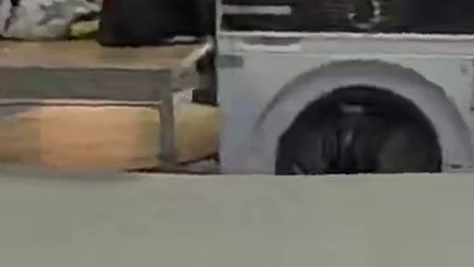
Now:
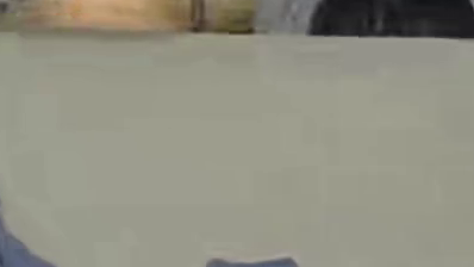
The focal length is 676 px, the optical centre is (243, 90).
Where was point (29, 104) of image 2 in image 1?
out of view
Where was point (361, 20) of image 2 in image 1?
[328, 136]
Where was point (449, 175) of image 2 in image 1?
out of view
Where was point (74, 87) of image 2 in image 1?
[41, 242]
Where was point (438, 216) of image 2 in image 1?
out of view
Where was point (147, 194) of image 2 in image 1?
out of view
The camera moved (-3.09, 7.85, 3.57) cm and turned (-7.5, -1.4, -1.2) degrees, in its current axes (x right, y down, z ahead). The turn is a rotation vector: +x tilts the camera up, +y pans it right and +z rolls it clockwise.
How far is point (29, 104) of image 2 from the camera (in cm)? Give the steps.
Match in image 1: out of view, so can't triangulate
Depth ≈ 72.0 cm
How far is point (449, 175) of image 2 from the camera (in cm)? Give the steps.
Match in image 1: out of view, so can't triangulate
Depth ≈ 55.2 cm
